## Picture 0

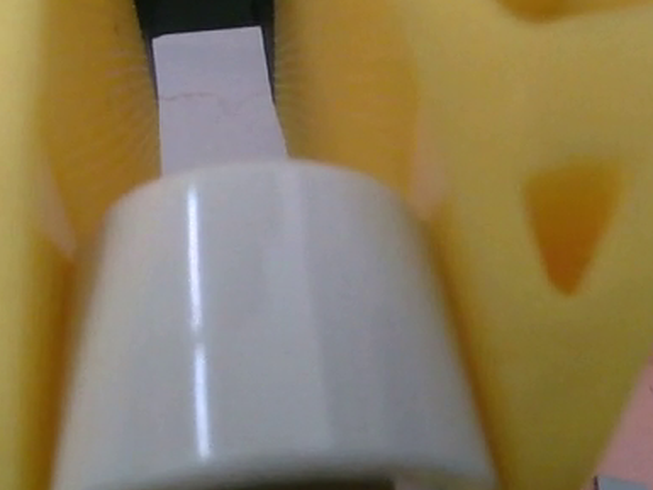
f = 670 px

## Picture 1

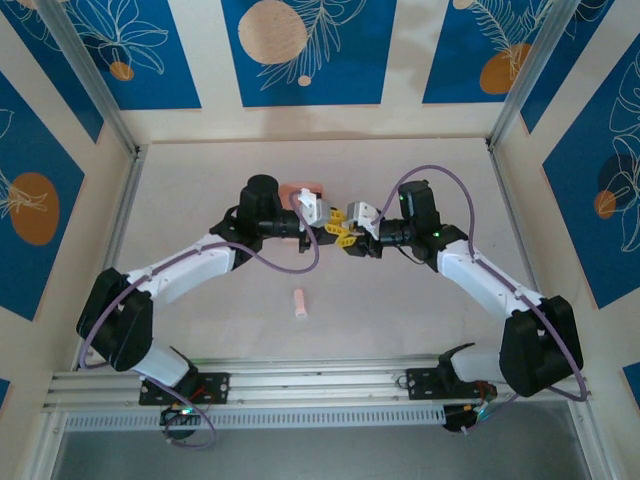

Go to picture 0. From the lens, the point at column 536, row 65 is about 3.1 centimeters away.
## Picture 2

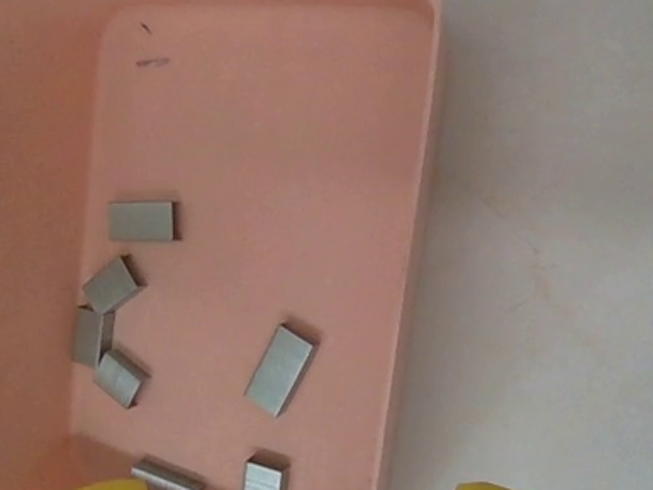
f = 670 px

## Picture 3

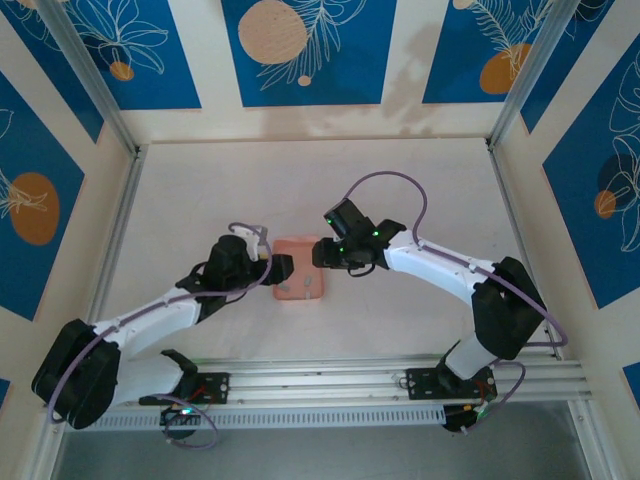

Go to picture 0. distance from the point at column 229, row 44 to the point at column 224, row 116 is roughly 9.9 centimeters
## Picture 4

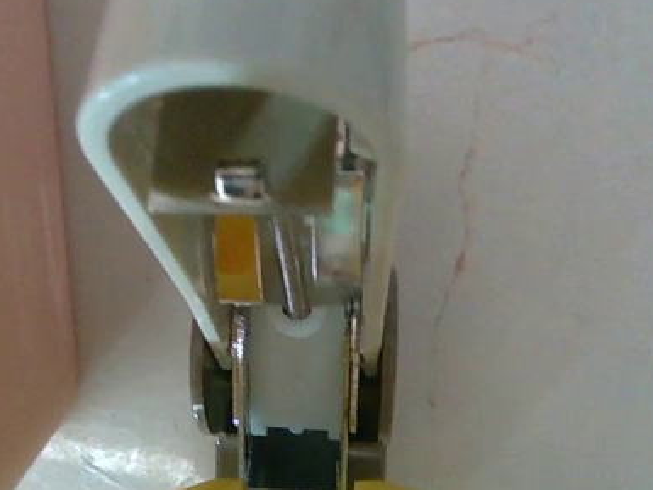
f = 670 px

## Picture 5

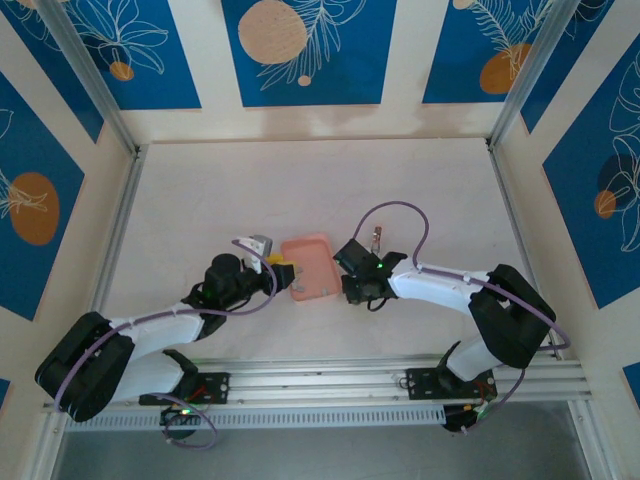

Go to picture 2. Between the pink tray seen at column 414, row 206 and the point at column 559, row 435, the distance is 7.5 centimeters.
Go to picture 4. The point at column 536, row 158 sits 10.6 centimeters from the camera.
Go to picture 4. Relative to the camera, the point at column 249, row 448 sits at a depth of 9.0 centimeters.
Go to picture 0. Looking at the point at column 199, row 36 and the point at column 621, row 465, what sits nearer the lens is the point at column 621, row 465.
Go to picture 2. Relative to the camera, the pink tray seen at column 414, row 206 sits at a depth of 15.5 centimeters.
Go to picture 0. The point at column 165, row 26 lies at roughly 9.6 centimeters from the camera.
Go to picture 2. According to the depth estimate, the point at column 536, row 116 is 17.6 centimeters from the camera.
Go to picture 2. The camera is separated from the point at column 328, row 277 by 19.6 centimeters.
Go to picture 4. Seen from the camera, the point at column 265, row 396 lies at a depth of 8.8 centimeters.
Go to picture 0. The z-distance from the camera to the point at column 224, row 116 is 48.7 centimeters.
